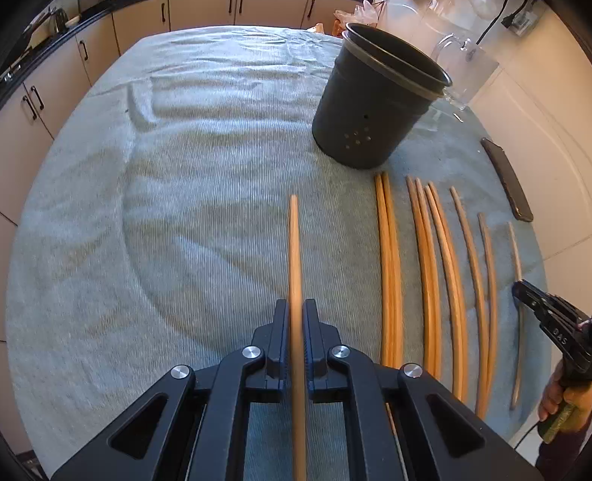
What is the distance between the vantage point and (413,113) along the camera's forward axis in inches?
4.88

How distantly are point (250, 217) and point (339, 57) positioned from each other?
0.12 metres

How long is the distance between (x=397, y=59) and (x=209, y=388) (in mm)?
170

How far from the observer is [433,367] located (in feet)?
0.41

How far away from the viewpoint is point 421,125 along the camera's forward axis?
0.787 ft

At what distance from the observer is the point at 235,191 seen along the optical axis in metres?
0.15

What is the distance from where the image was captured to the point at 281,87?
20.8 centimetres

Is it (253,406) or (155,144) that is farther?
(155,144)

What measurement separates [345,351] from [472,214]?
22.7cm

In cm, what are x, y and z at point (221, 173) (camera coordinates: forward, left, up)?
(15.3, 5.2, 4.7)

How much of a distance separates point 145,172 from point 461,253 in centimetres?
27.4

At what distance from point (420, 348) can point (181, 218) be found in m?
0.18

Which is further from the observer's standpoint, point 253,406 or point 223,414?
point 253,406

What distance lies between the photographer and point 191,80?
0.623 feet

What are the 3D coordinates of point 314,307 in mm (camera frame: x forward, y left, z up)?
(109, -9, -33)

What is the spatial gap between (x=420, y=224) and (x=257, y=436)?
19.1 cm

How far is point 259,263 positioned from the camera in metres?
0.14

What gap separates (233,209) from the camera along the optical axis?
144 millimetres

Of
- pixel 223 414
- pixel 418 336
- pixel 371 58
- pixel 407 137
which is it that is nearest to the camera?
pixel 223 414

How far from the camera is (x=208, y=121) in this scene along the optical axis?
0.557 feet

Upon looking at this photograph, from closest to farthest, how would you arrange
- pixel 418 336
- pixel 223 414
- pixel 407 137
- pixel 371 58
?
1. pixel 223 414
2. pixel 371 58
3. pixel 418 336
4. pixel 407 137

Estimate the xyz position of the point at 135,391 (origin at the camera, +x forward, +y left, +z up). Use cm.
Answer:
(8.8, 9.4, -8.7)
